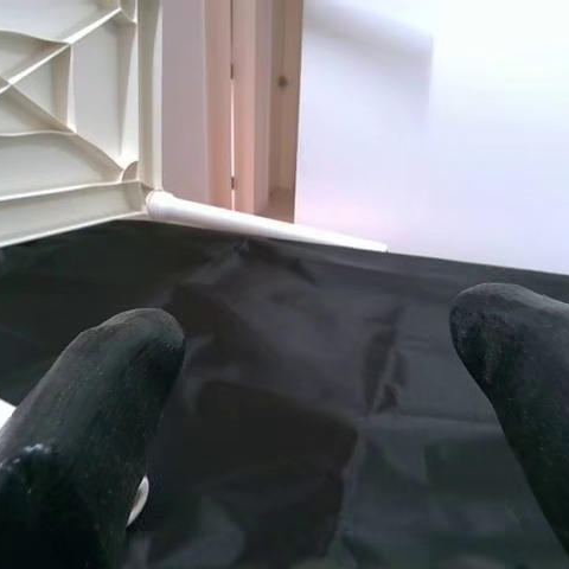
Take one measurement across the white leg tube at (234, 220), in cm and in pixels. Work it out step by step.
True span: about 36.9 cm
Edge pixels: (147, 203), (386, 251)
Span in pixels = sqrt((386 - 147)^2 + (251 - 203)^2) = 244 px
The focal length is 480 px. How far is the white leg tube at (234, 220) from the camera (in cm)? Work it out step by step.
Depth = focal length * true span / span in pixels = 480 * 36.9 / 244 = 72.6 cm
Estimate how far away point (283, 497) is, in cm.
25.5
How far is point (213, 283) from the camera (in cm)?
49.0
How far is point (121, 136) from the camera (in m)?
0.696
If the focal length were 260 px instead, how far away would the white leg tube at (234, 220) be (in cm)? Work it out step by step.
Depth = focal length * true span / span in pixels = 260 * 36.9 / 244 = 39.3 cm
